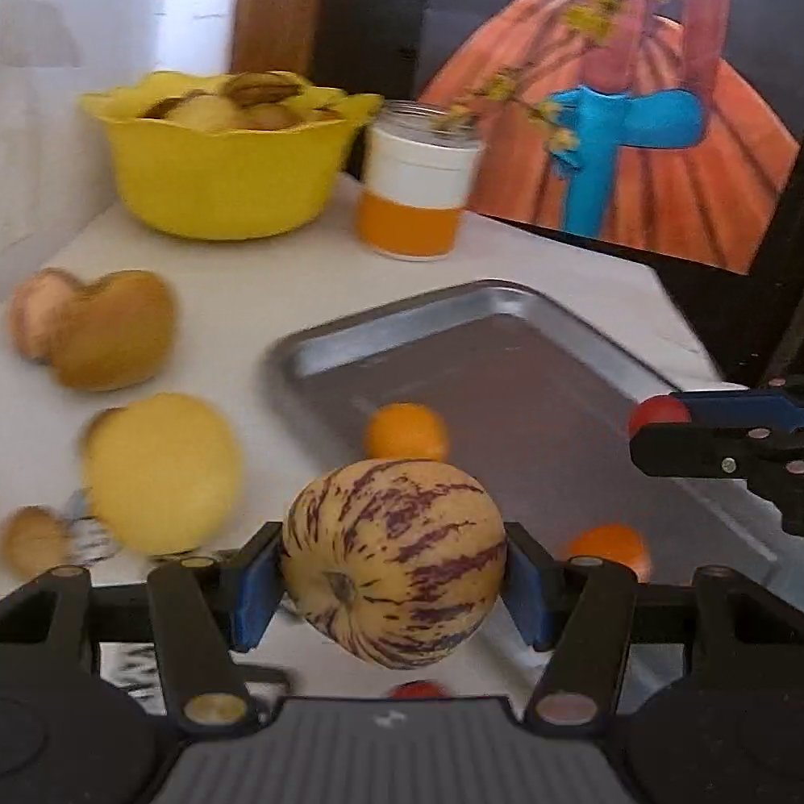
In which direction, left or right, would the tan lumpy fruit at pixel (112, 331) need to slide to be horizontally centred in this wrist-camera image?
right

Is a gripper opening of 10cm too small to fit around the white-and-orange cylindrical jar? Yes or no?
no

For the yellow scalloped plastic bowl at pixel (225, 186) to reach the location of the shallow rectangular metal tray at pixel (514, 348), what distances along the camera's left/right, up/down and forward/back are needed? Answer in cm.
right: 17.5cm, down: 10.1cm, forward: 0.1cm

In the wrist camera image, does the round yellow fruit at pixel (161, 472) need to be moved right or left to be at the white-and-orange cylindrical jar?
right

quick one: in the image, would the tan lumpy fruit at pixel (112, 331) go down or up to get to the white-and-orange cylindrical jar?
up

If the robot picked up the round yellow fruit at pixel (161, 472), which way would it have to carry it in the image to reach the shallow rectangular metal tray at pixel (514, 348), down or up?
up

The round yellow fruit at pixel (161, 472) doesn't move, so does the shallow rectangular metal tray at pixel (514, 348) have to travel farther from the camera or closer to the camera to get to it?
closer

